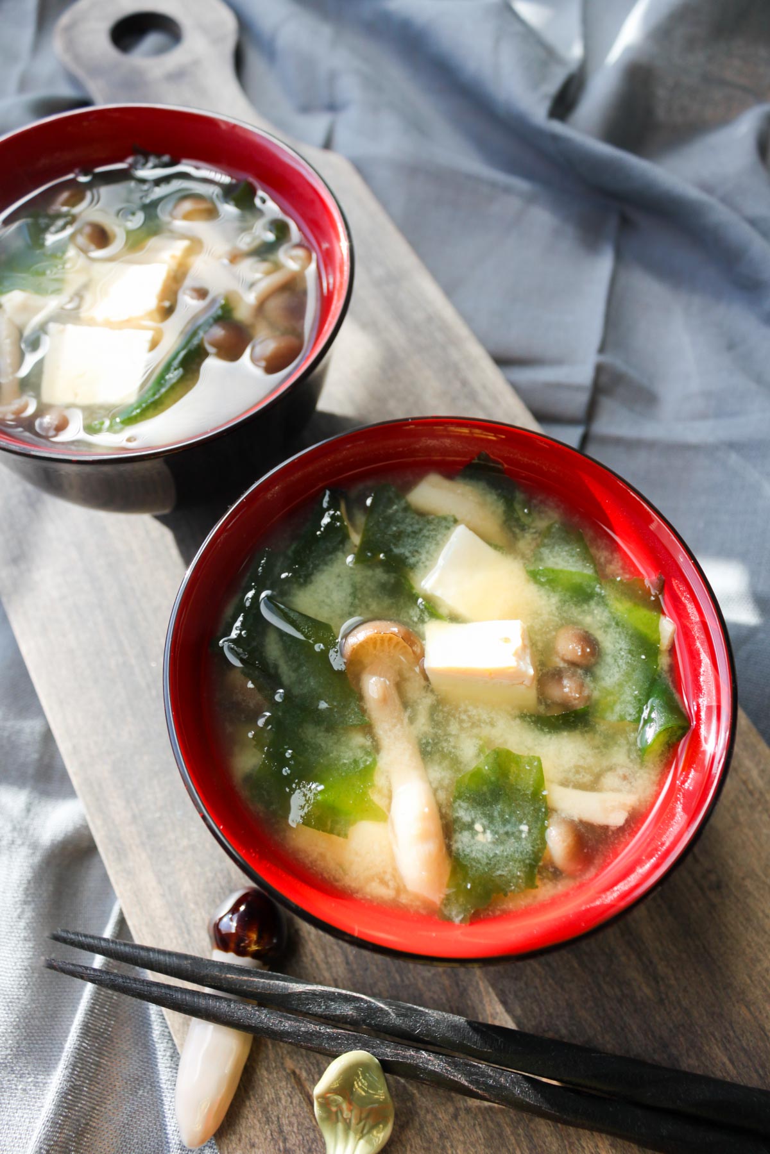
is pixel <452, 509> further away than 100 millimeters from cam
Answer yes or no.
yes
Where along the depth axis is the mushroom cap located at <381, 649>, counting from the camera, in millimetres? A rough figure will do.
249 millimeters
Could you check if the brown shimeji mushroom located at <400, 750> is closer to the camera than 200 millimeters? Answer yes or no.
no
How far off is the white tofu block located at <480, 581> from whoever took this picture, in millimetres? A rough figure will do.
259 millimeters
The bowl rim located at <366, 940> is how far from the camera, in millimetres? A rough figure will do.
218 millimeters
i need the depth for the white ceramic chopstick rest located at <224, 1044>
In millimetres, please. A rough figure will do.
247 millimeters
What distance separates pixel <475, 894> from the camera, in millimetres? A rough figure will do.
233 millimeters
